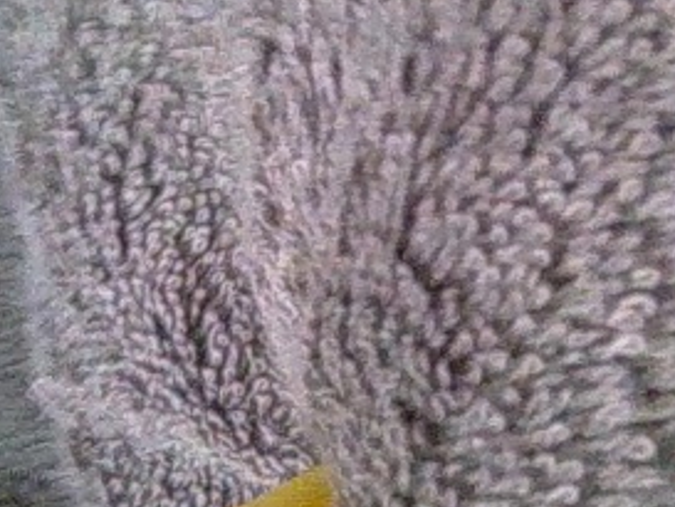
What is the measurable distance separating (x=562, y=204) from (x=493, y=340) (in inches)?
0.44

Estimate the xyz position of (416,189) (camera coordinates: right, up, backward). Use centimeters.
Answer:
(0.6, 0.5, -7.7)

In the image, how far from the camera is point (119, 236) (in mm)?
131

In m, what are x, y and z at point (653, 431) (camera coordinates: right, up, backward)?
(0.021, -0.012, -0.065)

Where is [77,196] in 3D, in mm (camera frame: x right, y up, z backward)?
(-34, 8, -133)

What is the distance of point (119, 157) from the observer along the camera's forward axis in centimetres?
12.7

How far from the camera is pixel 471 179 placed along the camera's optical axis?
0.075 meters

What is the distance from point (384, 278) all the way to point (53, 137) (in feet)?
0.239

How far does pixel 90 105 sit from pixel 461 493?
8.1 centimetres

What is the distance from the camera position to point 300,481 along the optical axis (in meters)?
0.087

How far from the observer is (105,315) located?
0.137m

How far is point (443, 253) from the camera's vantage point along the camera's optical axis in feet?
0.242

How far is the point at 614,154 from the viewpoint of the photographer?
0.071 meters

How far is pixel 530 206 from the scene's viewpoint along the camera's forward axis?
72 mm

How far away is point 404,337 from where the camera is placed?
0.073 metres

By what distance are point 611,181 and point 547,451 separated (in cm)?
2.0

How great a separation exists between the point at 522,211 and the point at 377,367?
16mm
